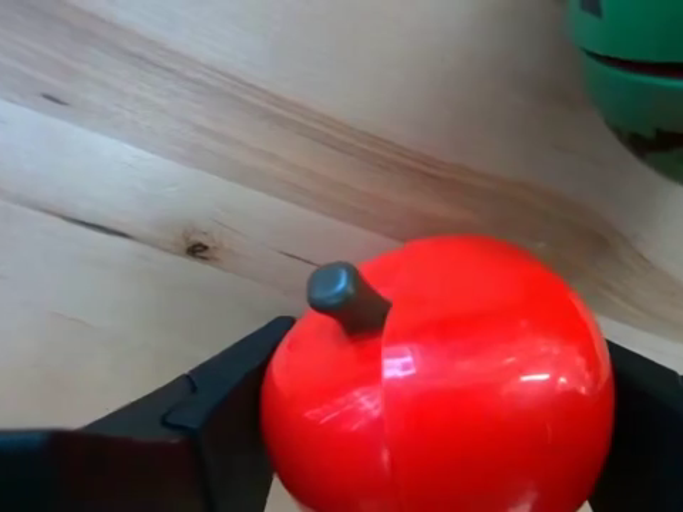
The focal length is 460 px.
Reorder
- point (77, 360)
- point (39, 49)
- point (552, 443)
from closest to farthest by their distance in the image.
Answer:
point (552, 443)
point (39, 49)
point (77, 360)

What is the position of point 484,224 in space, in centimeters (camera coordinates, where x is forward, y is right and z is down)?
(10.1, 3.2, -0.7)

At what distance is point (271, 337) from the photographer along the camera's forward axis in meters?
0.093

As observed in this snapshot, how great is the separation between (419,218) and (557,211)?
1.23 inches

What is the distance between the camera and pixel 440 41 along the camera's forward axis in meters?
0.090

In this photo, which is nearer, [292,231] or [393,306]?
[393,306]

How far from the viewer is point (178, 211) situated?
0.337ft

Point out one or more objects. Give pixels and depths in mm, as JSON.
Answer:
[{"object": "red round toy fruit", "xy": [440, 377], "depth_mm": 62}]

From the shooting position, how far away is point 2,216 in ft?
0.343

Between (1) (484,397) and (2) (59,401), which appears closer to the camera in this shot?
(1) (484,397)

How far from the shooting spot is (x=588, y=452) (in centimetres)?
6.3

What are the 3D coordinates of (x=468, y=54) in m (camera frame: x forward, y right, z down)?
(0.091, 0.026, -0.041)

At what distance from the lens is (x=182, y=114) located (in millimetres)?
97

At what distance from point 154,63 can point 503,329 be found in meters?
0.082

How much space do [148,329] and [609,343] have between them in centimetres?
10.0

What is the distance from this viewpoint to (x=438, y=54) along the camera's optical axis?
0.091 meters

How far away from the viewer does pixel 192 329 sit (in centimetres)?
11.1

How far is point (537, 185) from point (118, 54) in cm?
8.9
